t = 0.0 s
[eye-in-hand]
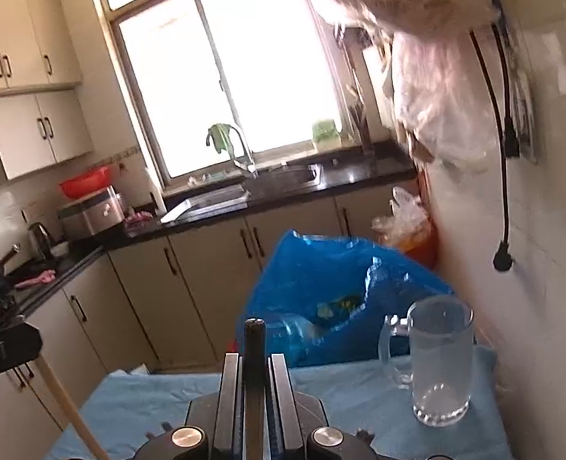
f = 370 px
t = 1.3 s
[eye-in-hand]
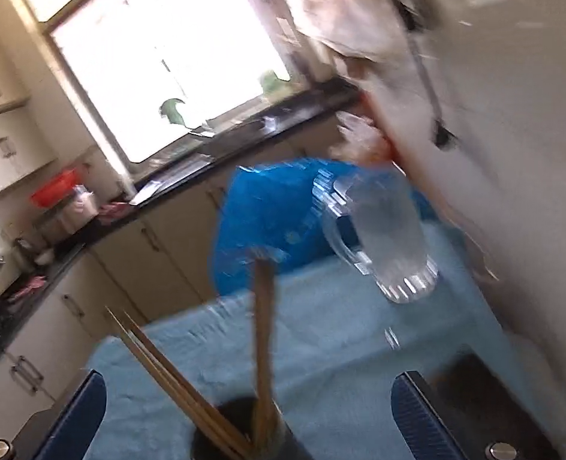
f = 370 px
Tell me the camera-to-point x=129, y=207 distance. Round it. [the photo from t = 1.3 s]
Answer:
Roughly 1.65 meters
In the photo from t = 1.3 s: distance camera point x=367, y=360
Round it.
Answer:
Roughly 0.38 meters
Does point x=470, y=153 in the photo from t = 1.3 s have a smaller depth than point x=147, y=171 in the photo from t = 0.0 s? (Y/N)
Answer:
Y
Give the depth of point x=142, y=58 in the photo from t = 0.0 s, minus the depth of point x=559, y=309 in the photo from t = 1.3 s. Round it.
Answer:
1.55 meters
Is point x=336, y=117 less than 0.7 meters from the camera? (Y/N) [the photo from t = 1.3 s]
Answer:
N
